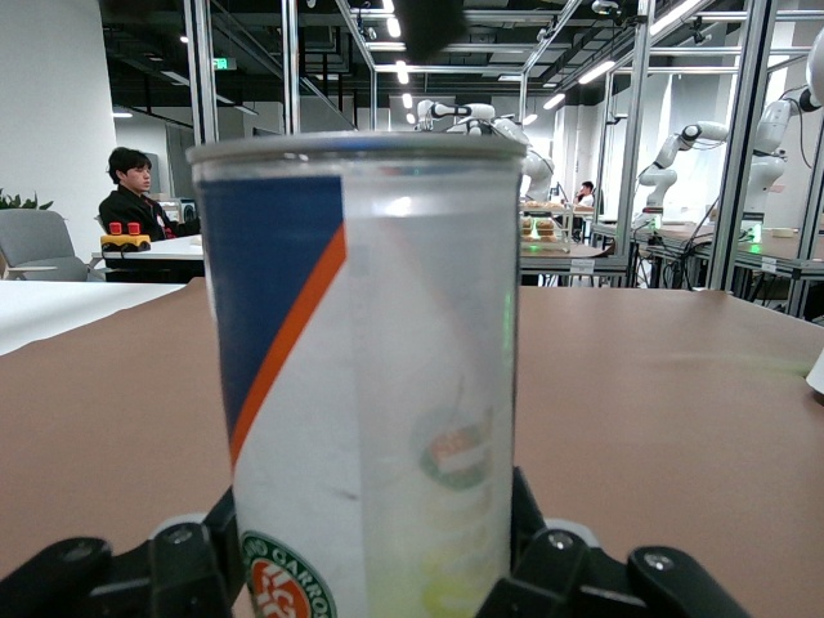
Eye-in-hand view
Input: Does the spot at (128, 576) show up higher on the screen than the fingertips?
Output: No.
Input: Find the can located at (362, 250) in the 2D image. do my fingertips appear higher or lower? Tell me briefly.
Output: In the 2D image, the fingertips appear lower than the can located at (362, 250).
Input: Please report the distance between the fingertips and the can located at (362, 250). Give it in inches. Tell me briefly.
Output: The straight-line distance between the gripper tips and the can located at (362, 250) is 4.3 inches.
